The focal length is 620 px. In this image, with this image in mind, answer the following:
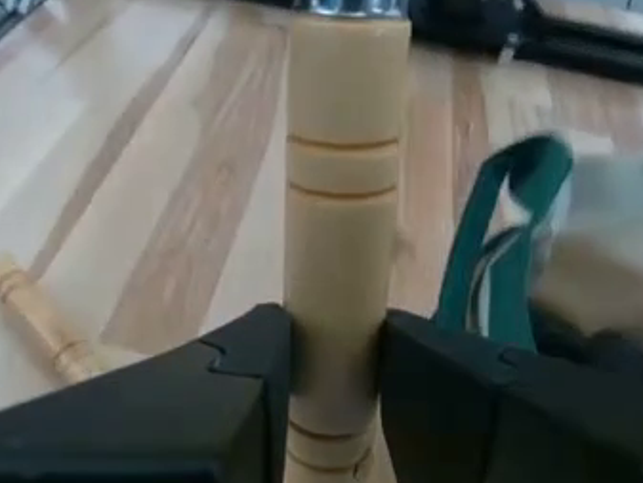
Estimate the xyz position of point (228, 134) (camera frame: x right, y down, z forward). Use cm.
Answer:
(-6.6, -7.5, 43.1)

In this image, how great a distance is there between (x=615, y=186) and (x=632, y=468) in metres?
0.203

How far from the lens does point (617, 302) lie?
0.246 meters

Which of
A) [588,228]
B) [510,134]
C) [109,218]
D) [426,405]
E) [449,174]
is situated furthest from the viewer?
[510,134]

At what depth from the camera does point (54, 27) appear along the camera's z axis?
19.46 inches

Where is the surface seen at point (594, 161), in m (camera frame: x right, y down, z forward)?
(0.093, -0.028, 0.219)

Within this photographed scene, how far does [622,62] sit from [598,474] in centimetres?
62.6

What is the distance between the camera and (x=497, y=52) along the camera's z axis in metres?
0.577

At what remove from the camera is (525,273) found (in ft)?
0.612

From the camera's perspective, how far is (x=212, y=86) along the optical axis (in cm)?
47.2

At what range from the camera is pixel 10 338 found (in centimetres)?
28.8

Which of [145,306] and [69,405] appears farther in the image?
[145,306]

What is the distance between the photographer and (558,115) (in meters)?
0.529

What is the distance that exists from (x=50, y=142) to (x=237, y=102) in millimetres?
139

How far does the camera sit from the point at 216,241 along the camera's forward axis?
0.358 meters

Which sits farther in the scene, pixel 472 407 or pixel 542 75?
pixel 542 75

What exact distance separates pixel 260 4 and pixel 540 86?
0.879ft

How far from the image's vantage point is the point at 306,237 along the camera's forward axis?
0.300 feet

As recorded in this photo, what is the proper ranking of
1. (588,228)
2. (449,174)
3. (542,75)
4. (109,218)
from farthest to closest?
1. (542,75)
2. (449,174)
3. (109,218)
4. (588,228)

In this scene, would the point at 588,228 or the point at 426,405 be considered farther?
the point at 588,228

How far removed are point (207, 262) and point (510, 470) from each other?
11.70 inches

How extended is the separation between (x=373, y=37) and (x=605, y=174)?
0.169 metres

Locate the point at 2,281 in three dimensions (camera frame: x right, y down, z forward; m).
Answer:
(-0.152, 0.019, 0.285)
